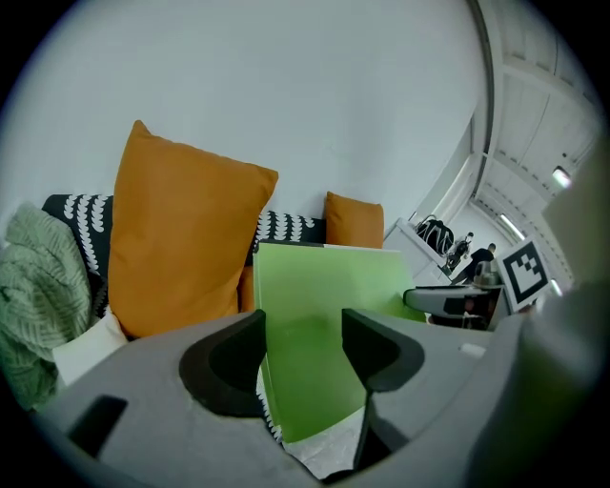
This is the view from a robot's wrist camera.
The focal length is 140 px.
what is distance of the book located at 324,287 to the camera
12.4 centimetres
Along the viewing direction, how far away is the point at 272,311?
10.7 centimetres
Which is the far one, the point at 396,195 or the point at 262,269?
the point at 396,195
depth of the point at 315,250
13.5 centimetres
